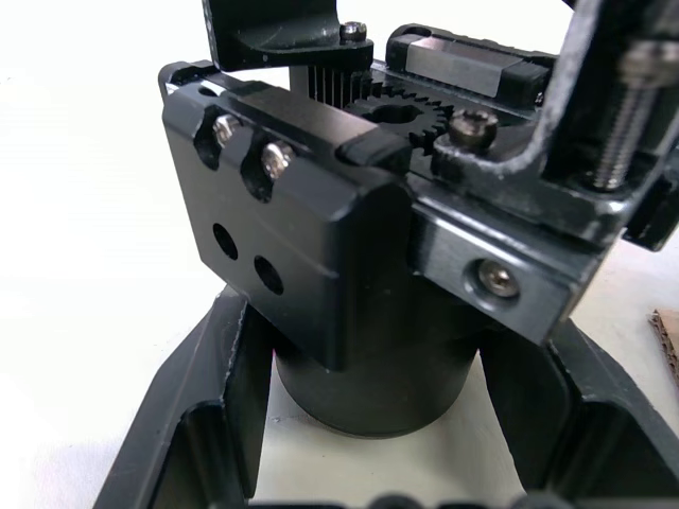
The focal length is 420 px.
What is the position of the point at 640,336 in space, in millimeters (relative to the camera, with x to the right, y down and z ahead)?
(80, 22, 110)

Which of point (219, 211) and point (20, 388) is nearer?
point (219, 211)

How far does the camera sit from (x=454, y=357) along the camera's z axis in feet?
0.264

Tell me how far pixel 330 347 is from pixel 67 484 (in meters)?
0.067

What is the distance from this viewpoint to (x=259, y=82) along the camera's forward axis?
6.4 centimetres

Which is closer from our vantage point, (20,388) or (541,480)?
(541,480)

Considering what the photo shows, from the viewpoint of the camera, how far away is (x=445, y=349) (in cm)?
7.5

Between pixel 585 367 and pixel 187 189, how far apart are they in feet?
0.219

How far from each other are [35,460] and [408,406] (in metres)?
0.076

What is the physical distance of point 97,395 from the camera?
9.3 centimetres

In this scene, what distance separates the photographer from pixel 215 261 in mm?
68

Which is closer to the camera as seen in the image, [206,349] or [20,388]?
[206,349]

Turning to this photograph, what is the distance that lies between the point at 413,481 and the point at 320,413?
2.3 centimetres

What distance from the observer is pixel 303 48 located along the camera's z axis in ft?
0.236

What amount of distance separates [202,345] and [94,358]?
5.0 centimetres

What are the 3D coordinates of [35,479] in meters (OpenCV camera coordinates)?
(-0.060, 0.045, 0.082)

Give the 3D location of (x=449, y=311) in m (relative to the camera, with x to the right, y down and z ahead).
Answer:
(0.017, 0.009, 0.063)

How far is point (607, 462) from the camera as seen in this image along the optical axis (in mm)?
60

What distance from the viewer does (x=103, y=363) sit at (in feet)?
0.320

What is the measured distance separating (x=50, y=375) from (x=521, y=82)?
0.113 metres

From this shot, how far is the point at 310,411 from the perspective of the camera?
3.34 inches
